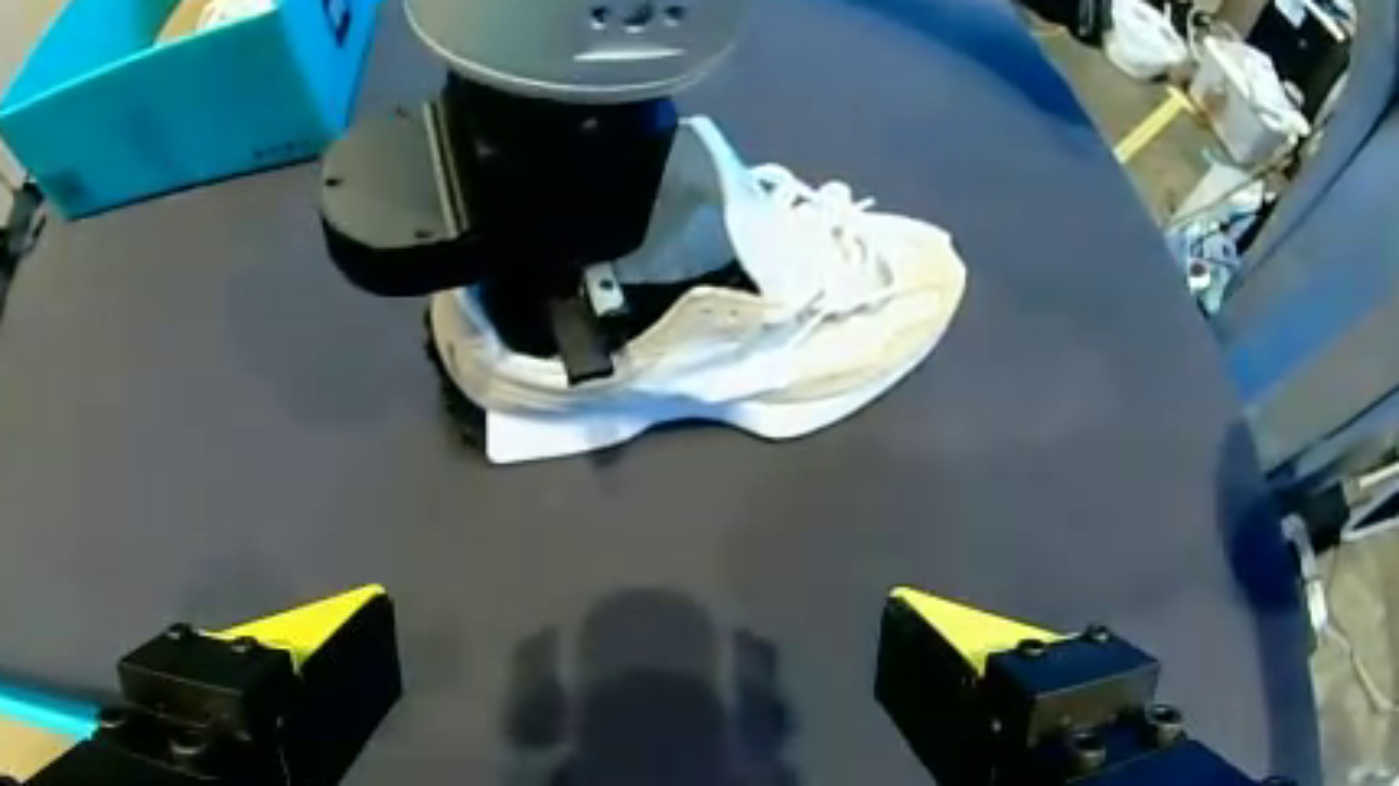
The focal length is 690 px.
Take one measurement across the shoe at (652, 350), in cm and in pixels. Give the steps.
Real size ≈ 23.3 cm
Edges: (497, 461), (866, 199)
Size in pixels = √((866 − 497)² + (461 − 199)²) = 453 px
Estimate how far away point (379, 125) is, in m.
0.227
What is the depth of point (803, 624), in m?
0.316
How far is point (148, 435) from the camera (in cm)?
36.6
